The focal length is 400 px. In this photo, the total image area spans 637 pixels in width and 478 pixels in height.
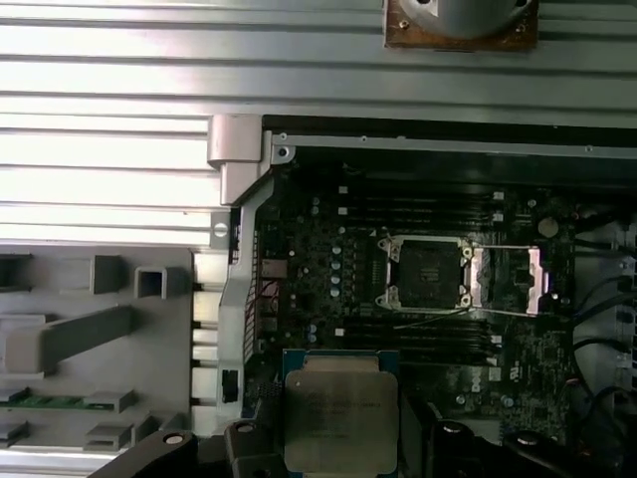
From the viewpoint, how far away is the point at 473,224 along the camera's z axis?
383 mm

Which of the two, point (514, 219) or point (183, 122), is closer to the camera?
point (514, 219)

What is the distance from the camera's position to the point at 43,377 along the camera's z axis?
1.295ft

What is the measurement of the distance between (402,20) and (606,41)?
21.7cm

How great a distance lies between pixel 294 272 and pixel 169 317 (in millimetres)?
139

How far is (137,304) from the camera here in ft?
1.34

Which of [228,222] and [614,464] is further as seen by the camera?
[614,464]

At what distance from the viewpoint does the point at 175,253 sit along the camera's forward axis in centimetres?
40.9

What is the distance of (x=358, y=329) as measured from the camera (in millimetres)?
384

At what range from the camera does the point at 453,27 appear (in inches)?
15.16

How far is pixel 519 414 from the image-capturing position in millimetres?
381

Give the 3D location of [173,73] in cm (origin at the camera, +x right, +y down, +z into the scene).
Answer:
(-15.3, -18.2, 42.1)

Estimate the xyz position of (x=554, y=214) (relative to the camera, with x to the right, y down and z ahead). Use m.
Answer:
(0.234, -0.028, 0.384)

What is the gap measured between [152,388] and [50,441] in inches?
4.72

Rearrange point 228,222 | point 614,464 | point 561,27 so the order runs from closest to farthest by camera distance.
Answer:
point 228,222 → point 614,464 → point 561,27

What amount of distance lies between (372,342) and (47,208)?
14.59 inches

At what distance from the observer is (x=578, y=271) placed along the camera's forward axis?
394 millimetres
